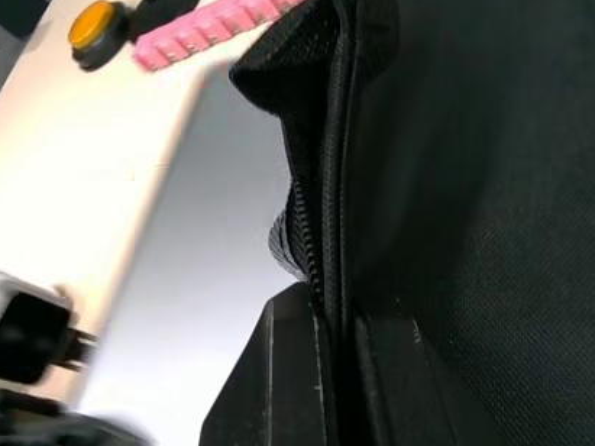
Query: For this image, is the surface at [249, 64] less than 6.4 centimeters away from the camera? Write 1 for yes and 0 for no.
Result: 0
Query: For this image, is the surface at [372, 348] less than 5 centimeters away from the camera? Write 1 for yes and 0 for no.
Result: 0
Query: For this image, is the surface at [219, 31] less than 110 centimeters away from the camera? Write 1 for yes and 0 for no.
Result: 1
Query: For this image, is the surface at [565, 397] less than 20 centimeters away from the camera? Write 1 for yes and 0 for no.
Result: 1
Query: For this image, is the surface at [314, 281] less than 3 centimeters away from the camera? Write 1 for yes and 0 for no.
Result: 0
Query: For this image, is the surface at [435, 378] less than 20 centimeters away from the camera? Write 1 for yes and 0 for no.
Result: 1
